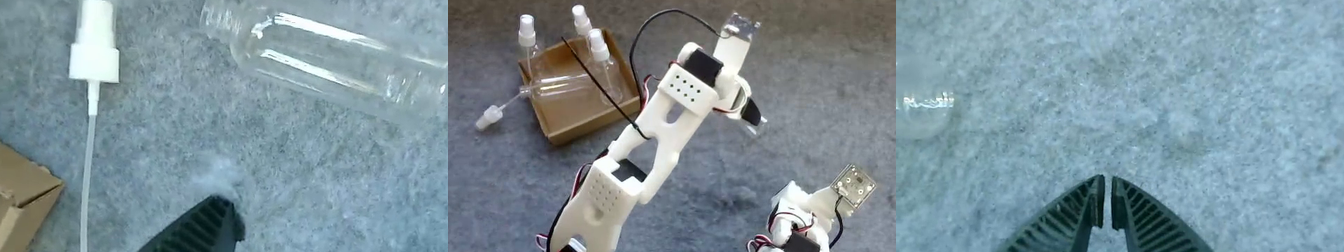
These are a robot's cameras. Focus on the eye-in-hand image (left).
the bottle at pixel (x=326, y=60) - width - 4.6 cm
the bottle at pixel (x=326, y=60) length estimate - 13.1 cm
